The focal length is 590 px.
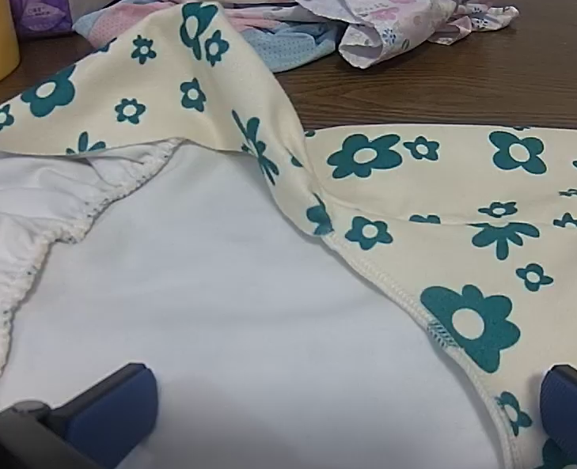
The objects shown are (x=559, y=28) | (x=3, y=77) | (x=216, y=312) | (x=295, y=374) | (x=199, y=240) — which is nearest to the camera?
(x=295, y=374)

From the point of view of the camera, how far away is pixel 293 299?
18.5 centimetres

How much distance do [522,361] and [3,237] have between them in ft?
0.58

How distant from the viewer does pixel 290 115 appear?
213 millimetres

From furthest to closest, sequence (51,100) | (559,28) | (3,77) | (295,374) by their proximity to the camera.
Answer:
(559,28) > (3,77) > (51,100) > (295,374)

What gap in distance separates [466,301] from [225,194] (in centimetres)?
10.4

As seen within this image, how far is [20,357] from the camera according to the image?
0.550 ft

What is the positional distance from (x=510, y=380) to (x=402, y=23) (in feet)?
0.76

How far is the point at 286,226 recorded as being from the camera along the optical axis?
21.4 centimetres

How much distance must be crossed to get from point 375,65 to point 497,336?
22.3 cm

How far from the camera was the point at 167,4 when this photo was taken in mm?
380

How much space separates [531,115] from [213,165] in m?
0.17

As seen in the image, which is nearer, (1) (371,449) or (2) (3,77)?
(1) (371,449)

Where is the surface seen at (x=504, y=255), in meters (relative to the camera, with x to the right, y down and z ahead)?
(0.072, 0.007, 0.189)

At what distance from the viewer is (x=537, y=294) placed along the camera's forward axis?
17.4cm

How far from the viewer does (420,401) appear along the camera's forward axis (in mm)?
152

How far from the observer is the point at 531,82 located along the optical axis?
32.2 cm

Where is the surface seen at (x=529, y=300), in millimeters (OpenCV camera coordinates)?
(75, 21, 173)

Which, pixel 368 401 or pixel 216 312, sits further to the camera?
pixel 216 312

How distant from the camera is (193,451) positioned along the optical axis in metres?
0.14

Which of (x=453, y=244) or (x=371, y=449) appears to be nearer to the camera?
(x=371, y=449)

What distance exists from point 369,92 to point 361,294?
163mm

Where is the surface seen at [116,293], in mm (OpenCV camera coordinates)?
(-57, 20, 190)
